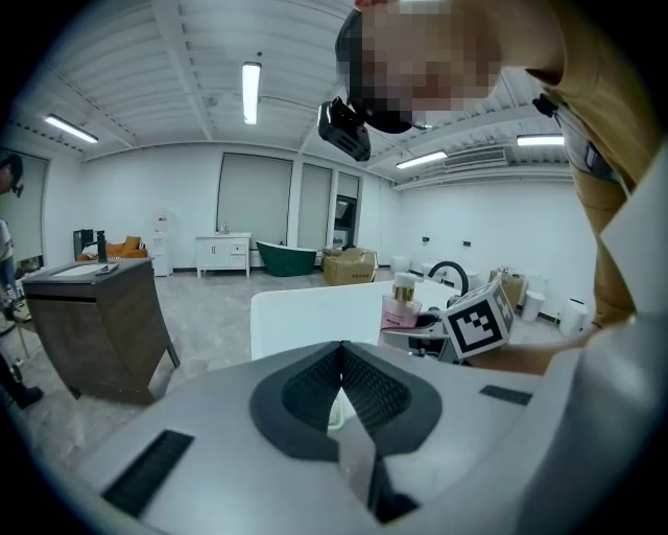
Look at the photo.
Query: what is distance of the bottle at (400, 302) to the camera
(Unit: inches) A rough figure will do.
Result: It's roughly 10 inches from the lens.
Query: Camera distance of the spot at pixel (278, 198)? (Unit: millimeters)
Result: 3255 millimeters from the camera.
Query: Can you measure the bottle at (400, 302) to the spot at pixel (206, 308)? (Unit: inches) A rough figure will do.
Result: Looks like 84 inches.
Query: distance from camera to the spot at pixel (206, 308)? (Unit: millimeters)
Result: 1511 millimeters from the camera.
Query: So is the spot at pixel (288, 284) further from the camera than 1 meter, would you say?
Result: Yes
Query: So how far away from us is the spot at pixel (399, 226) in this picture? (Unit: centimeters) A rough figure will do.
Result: Its depth is about 471 centimeters.
